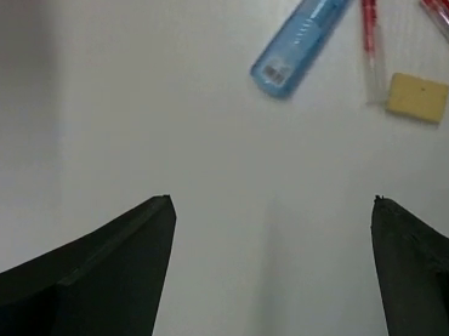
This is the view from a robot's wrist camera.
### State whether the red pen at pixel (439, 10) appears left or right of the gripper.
right

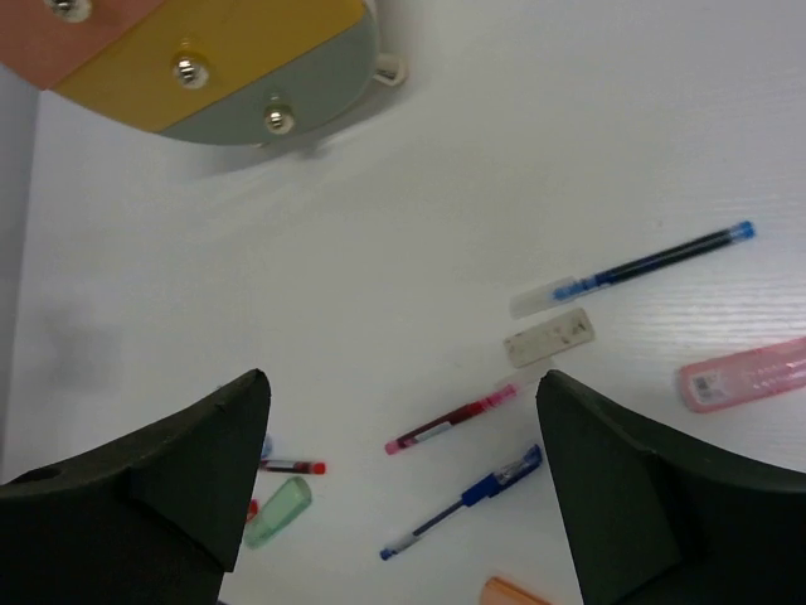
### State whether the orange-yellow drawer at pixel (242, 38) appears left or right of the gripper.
left

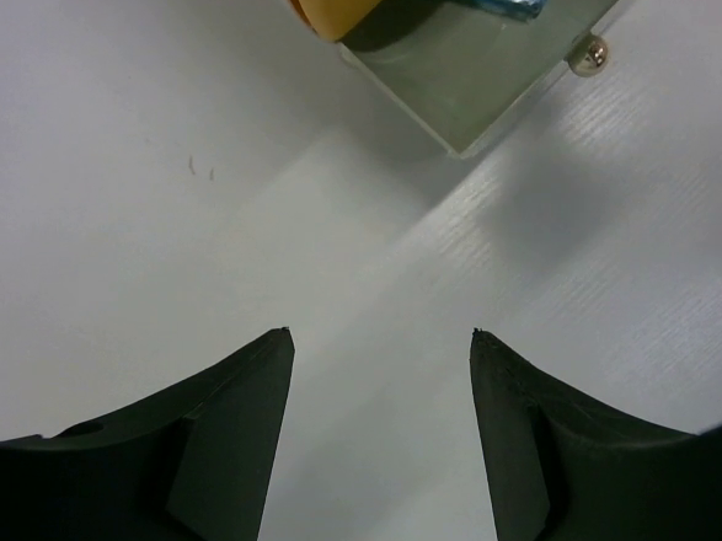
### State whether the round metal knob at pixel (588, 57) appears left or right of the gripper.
right

